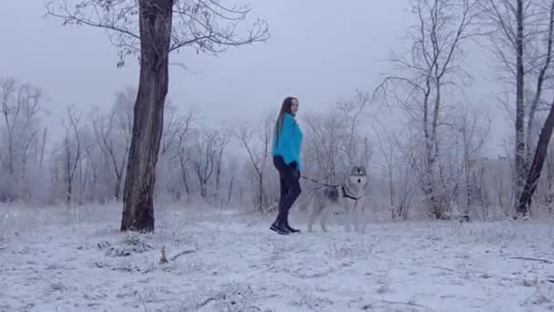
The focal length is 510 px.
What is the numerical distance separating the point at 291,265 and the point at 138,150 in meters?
3.88

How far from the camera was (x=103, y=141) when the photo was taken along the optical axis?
47906 mm

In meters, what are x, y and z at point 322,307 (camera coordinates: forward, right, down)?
(3.61, 0.32, 1.08)

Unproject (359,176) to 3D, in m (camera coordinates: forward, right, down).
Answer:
(9.08, 1.48, 0.37)

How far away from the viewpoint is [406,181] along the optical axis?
15.8m

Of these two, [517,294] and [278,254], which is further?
[278,254]

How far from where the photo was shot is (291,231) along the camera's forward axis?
7.97 m

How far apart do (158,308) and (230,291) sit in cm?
58

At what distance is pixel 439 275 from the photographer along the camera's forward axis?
4.30m

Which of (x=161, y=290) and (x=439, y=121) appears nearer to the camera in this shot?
(x=161, y=290)

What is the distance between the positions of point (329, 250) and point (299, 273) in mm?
1063

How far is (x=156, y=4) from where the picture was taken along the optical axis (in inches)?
313

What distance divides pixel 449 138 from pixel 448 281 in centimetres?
1239

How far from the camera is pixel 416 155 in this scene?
598 inches

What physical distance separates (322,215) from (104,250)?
4.00 meters

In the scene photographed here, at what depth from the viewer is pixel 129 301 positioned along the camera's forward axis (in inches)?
160

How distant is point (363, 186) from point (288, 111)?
216 centimetres

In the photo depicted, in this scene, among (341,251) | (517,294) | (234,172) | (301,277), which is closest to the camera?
(517,294)

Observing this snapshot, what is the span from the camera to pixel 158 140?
316 inches

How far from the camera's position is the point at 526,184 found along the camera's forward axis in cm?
1318

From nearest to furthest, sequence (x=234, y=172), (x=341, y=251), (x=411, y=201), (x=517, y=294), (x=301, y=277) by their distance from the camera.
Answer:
(x=517, y=294) < (x=301, y=277) < (x=341, y=251) < (x=411, y=201) < (x=234, y=172)

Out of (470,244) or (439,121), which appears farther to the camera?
(439,121)

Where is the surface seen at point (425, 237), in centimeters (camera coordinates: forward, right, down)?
(702, 207, 113)
